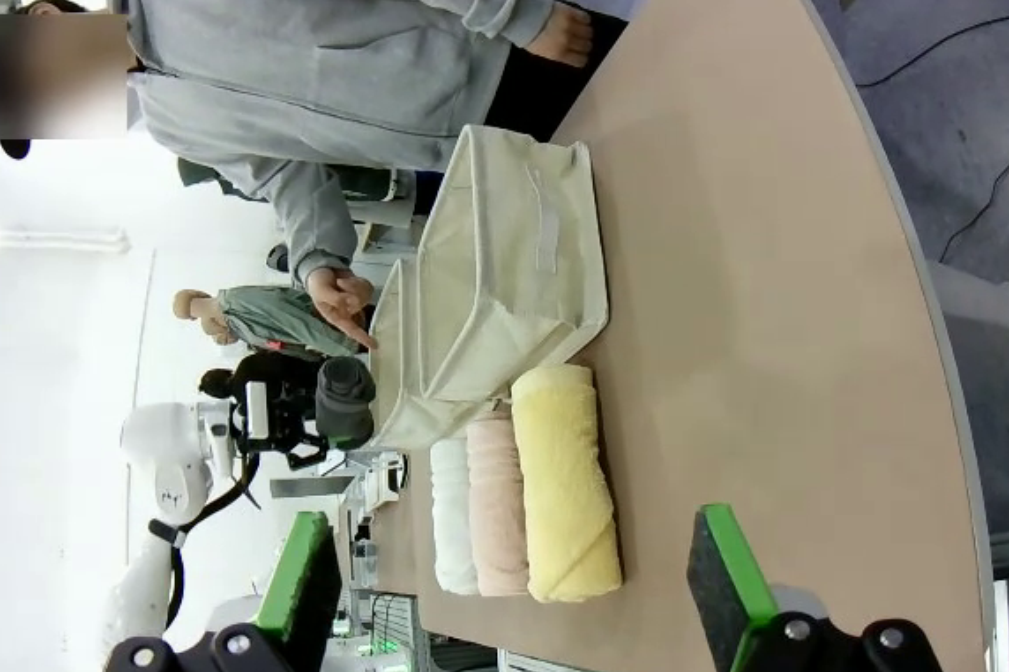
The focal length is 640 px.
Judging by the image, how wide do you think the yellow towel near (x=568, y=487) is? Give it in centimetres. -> 7.6 cm
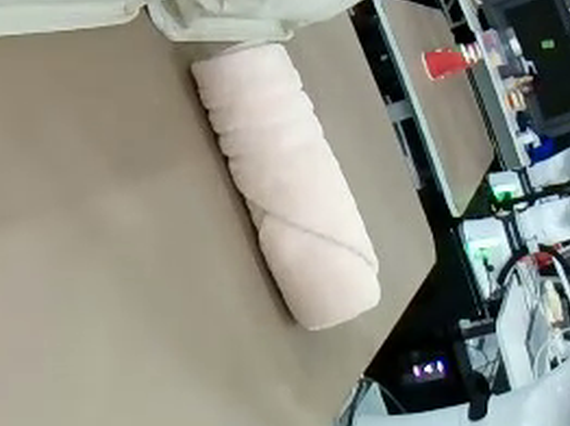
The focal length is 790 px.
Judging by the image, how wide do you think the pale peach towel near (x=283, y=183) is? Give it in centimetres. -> 7.3 cm
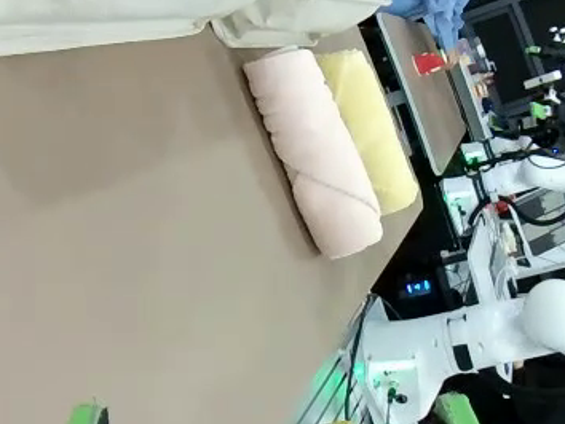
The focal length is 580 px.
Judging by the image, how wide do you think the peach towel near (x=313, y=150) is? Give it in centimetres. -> 7.6 cm
